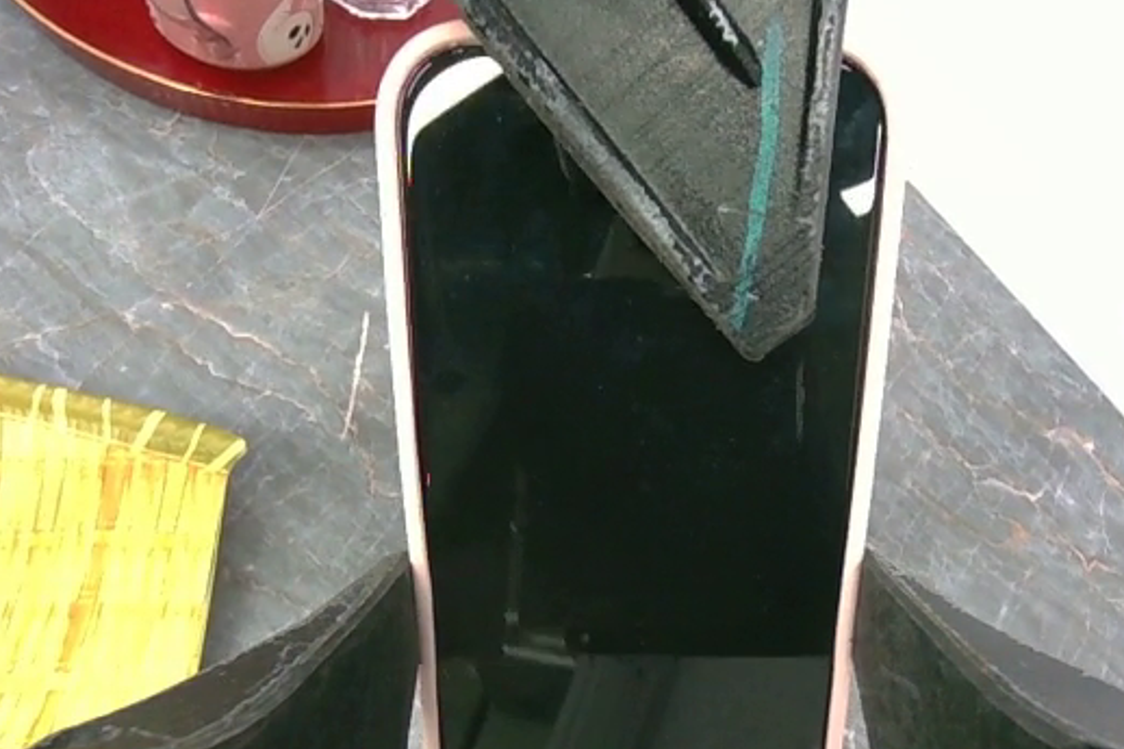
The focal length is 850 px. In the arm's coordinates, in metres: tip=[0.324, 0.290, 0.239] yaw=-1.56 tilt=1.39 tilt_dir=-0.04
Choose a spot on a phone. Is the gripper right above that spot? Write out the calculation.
Phone: pixel (636, 500)
Where the gripper would land: (642, 576)
Gap right in the picture ≈ -0.008 m
Gap up in the picture ≈ 0.003 m
Picture right, in the arm's axes = (cos(yaw), sin(yaw)) = (cos(-1.56), sin(-1.56)) = (0.011, -1.000)
Picture up, in the arm's axes = (-sin(yaw), cos(yaw)) = (1.000, 0.011)
Move = gap right × picture right + gap up × picture up = -0.008 × (0.011, -1.000) + 0.003 × (1.000, 0.011) = (0.003, 0.008) m
Target = tip + move = (0.324, 0.290) + (0.003, 0.008) = (0.327, 0.298) m
Distance to move = √(0.003² + 0.008²) = 0.009 m
Lined up (within 0.02 m)? 0.009 < 0.02, so yes
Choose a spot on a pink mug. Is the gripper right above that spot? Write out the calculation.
Pink mug: pixel (235, 1)
Where the gripper would land: (642, 576)
Gap right in the picture ≈ -0.159 m
Gap up in the picture ≈ 0.334 m
Picture right, in the arm's axes = (cos(yaw), sin(yaw)) = (cos(-1.56), sin(-1.56)) = (0.011, -1.000)
Picture up, in the arm's axes = (-sin(yaw), cos(yaw)) = (1.000, 0.011)
Move = gap right × picture right + gap up × picture up = -0.159 × (0.011, -1.000) + 0.334 × (1.000, 0.011) = (0.332, 0.163) m
Target = tip + move = (0.324, 0.290) + (0.332, 0.163) = (0.656, 0.453) m
Distance to move = √(0.332² + 0.163²) = 0.370 m
Lined up (within 0.02 m)? 0.370 ≥ 0.02, so no
